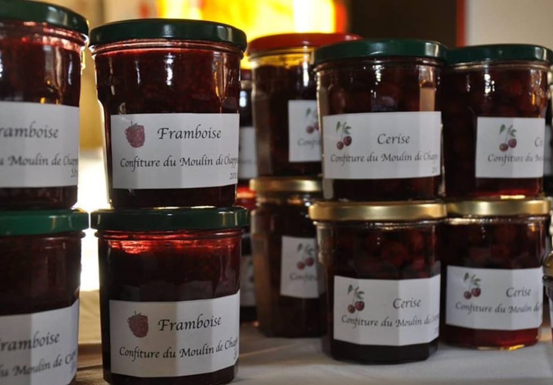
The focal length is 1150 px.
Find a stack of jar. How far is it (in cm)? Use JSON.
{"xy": [287, 183], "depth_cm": 77.9}
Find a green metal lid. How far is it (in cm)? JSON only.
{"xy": [169, 219], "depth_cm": 62.6}
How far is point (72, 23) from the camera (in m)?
0.60
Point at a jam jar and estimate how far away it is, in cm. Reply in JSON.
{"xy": [170, 110], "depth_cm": 63.0}
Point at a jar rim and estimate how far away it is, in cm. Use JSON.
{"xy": [167, 32], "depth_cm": 62.5}
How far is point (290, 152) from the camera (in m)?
0.78
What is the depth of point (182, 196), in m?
0.64
